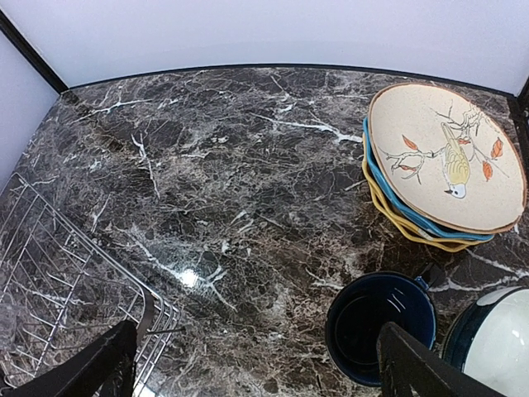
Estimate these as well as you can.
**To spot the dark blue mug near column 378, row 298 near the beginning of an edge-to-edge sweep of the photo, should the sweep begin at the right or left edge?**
Right

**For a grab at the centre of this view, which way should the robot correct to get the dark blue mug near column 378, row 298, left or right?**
Right

